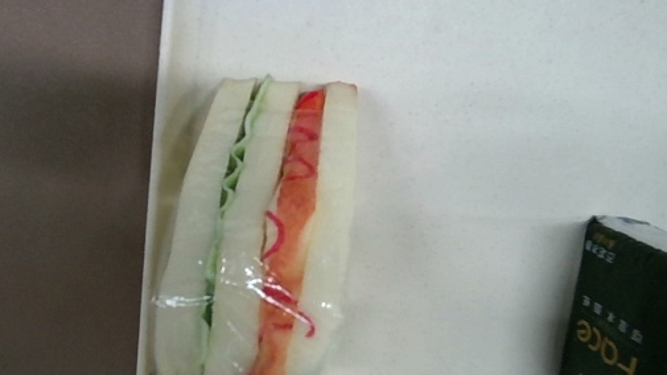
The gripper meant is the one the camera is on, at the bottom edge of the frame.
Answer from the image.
Report the plastic-wrapped triangular white-bread sandwich located at (258, 285)'s offset above or below the gripper's aim line in the gripper's frame. -> 0.039 metres up
